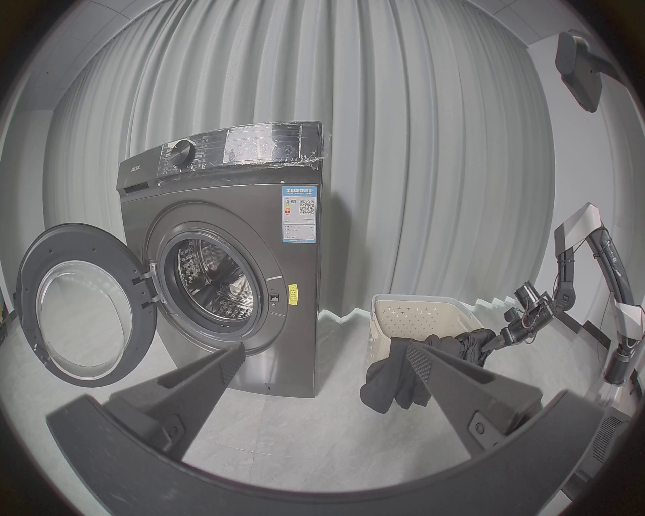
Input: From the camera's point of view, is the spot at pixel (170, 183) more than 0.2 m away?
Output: Yes
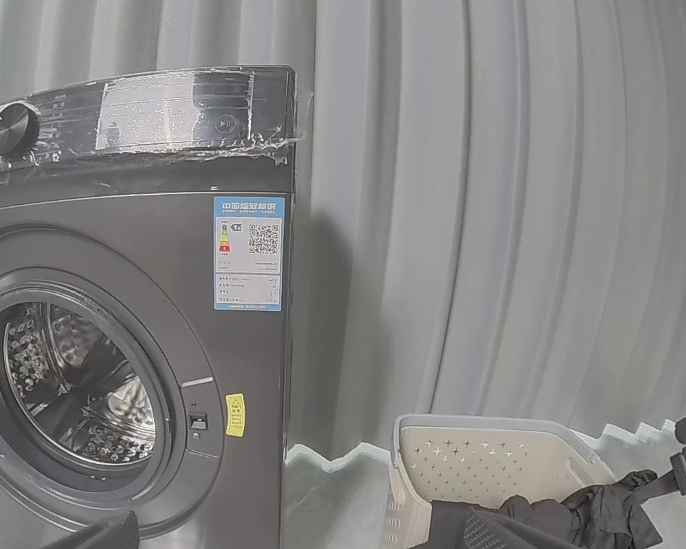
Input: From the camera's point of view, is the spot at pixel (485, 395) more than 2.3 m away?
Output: No
